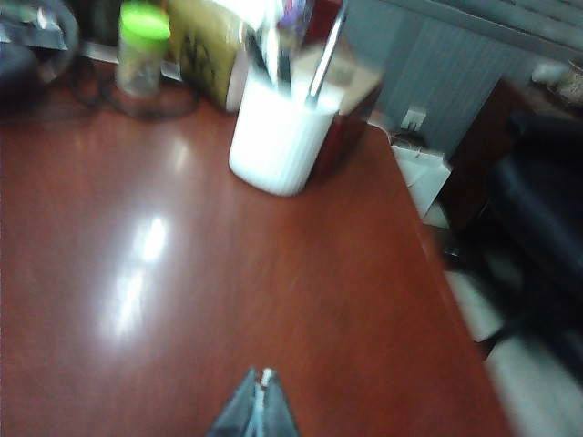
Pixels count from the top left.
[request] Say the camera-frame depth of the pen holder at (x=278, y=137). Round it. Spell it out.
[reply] Thirty-eight centimetres
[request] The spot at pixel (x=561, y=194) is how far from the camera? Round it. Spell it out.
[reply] One hundred twenty-one centimetres
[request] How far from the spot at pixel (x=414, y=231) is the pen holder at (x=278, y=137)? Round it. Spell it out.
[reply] Eighteen centimetres
